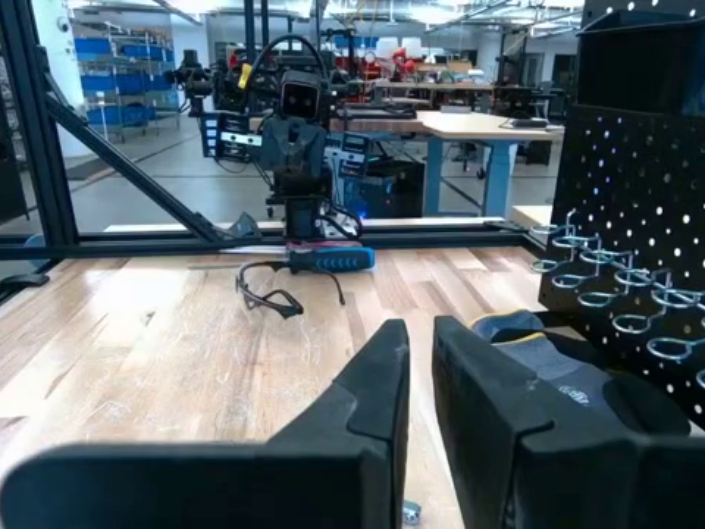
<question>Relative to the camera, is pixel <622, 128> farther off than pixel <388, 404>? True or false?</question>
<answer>true</answer>
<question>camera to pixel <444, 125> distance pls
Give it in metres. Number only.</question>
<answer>2.188</answer>
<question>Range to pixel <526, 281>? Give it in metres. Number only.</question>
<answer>0.644</answer>
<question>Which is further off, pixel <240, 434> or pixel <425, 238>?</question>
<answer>pixel <425, 238></answer>
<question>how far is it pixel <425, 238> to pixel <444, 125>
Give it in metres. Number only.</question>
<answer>1.562</answer>
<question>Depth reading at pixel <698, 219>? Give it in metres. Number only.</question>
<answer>0.328</answer>
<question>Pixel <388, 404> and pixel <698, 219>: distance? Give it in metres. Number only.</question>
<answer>0.360</answer>
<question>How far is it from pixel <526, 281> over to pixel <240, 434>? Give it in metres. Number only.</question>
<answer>0.442</answer>
